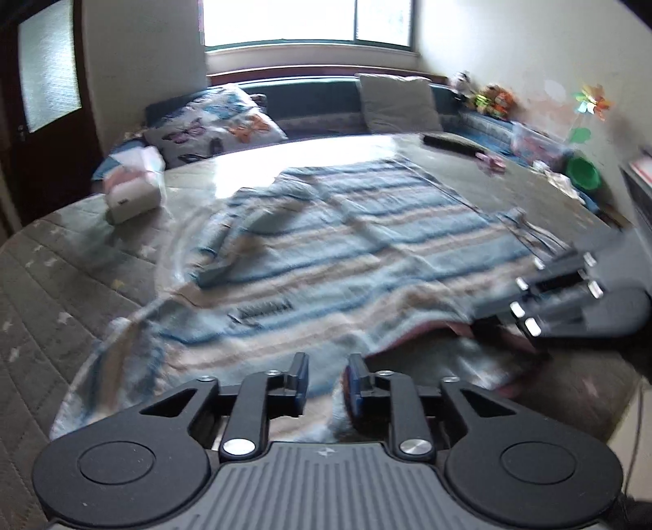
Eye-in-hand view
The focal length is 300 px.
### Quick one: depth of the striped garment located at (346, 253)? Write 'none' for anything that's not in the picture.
Around 31 centimeters.

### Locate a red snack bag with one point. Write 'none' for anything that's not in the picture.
none

